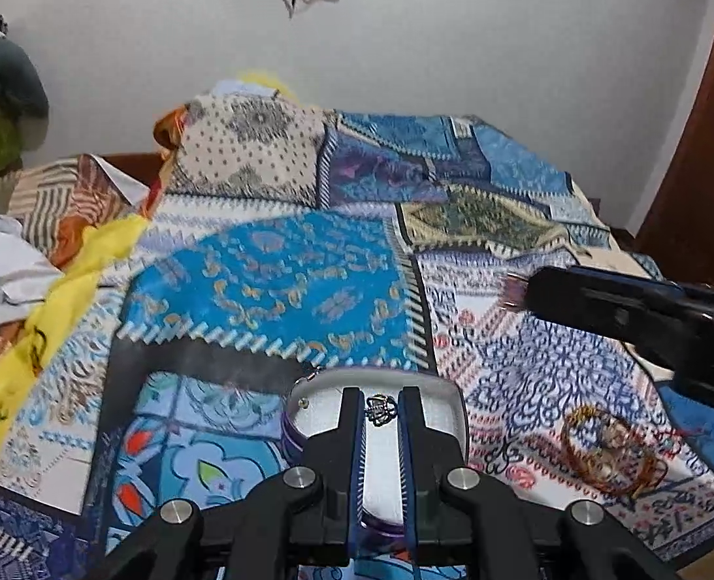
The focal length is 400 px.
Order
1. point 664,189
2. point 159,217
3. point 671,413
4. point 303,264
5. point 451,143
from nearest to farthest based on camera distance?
point 671,413, point 303,264, point 159,217, point 451,143, point 664,189

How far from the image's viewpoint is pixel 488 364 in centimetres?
27.7

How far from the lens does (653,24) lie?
118.5 cm

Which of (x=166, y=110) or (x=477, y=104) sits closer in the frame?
(x=166, y=110)

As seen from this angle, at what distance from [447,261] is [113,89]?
4.737 feet

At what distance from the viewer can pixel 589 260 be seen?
1.358 feet

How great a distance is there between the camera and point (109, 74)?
1101mm

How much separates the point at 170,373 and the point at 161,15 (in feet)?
4.581

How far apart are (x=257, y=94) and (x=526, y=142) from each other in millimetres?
1377

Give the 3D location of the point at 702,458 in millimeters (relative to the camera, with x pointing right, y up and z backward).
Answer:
(213, -105, -163)

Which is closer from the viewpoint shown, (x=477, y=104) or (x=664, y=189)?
(x=477, y=104)

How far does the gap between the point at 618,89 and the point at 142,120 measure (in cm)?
205.1

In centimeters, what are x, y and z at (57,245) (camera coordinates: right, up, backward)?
(-59.4, 9.0, -62.7)

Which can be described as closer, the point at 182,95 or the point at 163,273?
the point at 163,273

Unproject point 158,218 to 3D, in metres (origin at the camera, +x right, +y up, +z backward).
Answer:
(-0.266, 0.096, -0.485)

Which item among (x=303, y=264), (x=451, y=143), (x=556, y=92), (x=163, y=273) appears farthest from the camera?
(x=556, y=92)

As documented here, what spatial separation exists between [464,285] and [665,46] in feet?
6.792

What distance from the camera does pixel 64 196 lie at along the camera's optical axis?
27.90 inches

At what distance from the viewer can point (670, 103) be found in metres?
1.468

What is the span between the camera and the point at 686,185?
150.1cm

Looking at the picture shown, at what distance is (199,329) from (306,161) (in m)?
0.403

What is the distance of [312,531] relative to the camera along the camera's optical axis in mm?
68

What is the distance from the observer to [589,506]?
0.060 meters
